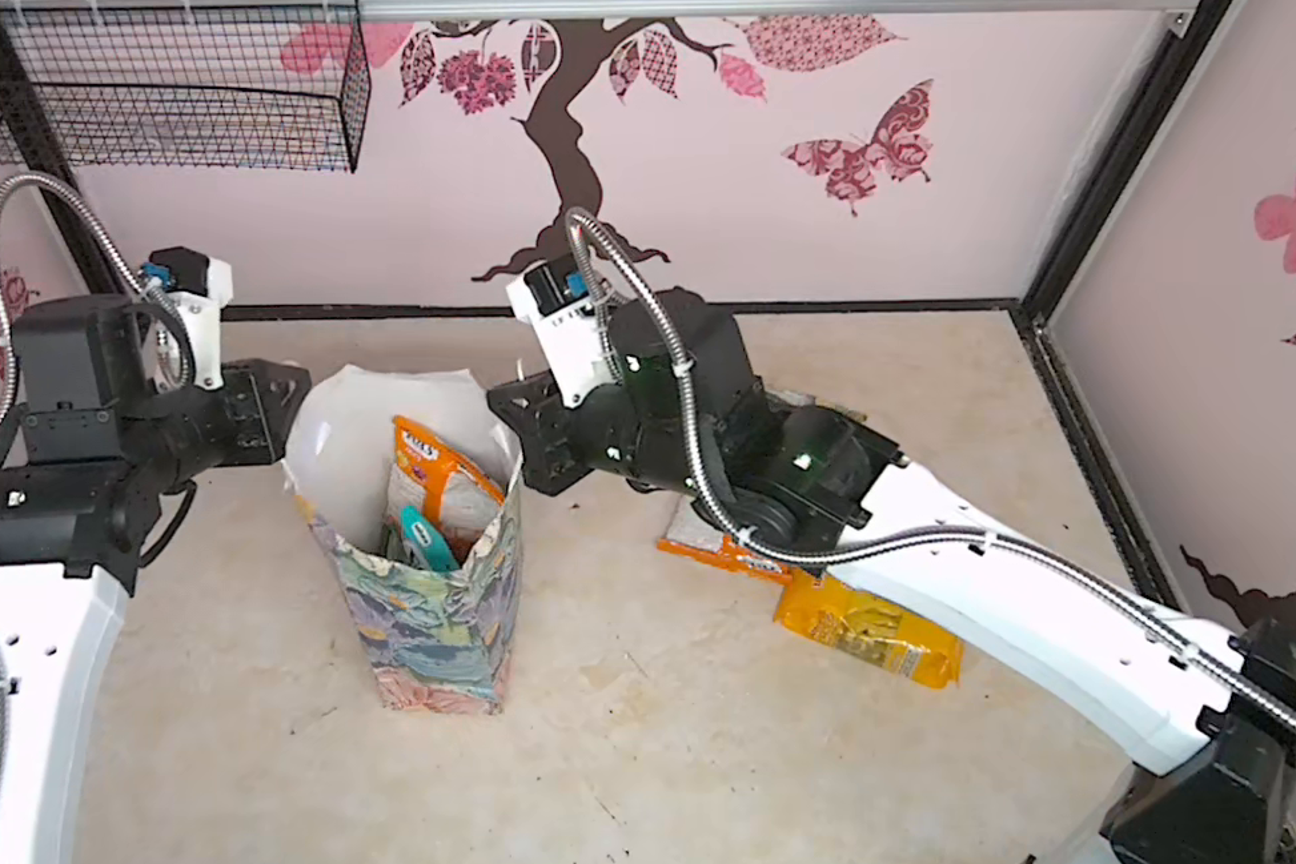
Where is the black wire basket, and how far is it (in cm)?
(240, 93), 81.9 cm
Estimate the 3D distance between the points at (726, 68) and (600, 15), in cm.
15.3
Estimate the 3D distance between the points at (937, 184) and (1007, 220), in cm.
11.7
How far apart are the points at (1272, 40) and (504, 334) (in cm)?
84.3
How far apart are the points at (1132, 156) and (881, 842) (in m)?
0.79
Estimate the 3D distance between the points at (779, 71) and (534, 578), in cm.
60.3
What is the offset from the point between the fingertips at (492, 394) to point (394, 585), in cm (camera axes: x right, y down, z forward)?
-7.2, 14.1, 0.4
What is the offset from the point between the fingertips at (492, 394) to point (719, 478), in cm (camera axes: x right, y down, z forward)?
13.5, 4.8, -17.3
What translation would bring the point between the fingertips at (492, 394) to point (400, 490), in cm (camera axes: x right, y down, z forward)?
-9.5, 8.8, 18.5
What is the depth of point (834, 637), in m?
0.92
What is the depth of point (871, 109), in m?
1.09
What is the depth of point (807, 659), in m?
0.94
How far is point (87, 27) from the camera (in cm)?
93.3
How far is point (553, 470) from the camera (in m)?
0.62
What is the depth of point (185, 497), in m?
0.62
